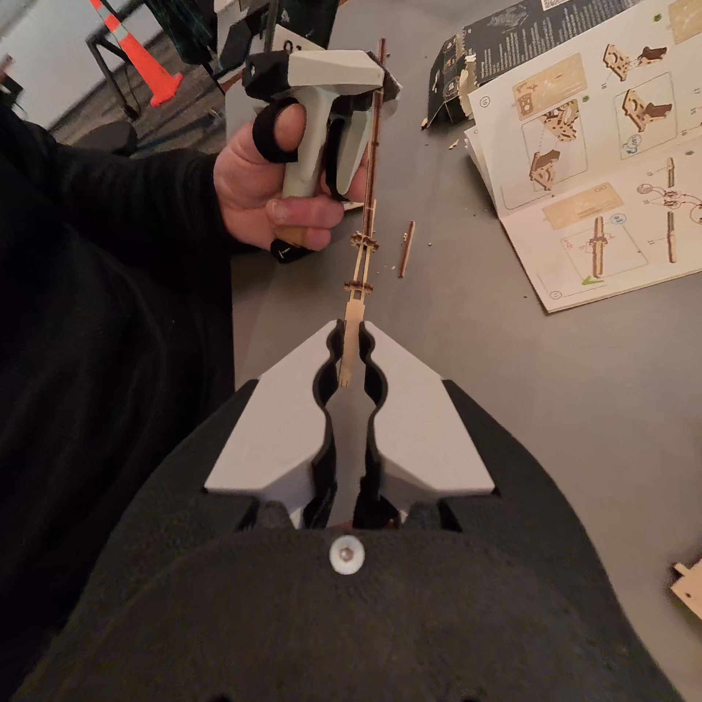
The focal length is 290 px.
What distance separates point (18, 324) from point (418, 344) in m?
0.259

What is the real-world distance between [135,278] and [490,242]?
30.1 cm

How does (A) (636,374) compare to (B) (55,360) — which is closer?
(A) (636,374)

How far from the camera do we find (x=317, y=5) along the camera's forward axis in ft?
0.692

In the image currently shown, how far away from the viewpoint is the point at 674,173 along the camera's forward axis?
0.186 m

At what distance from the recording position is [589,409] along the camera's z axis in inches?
6.46

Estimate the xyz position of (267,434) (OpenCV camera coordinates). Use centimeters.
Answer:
(-2.1, 2.1, 7.5)

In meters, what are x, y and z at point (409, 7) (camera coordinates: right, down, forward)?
(0.078, -0.457, 0.391)

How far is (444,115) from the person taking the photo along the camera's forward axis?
0.961 ft

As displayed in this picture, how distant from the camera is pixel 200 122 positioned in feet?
7.364

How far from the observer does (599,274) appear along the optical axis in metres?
0.186

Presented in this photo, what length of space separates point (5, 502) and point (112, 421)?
0.195 feet

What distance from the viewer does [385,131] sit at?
321 mm

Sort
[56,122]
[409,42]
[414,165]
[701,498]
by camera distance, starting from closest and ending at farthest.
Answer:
1. [701,498]
2. [414,165]
3. [409,42]
4. [56,122]

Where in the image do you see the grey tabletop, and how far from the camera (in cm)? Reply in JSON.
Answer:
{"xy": [494, 380], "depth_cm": 18.9}

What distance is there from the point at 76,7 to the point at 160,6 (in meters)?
2.929

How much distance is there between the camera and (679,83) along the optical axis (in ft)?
0.598

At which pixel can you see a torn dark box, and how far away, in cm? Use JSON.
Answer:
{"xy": [505, 57], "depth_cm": 24.9}

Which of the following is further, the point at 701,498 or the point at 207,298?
the point at 207,298
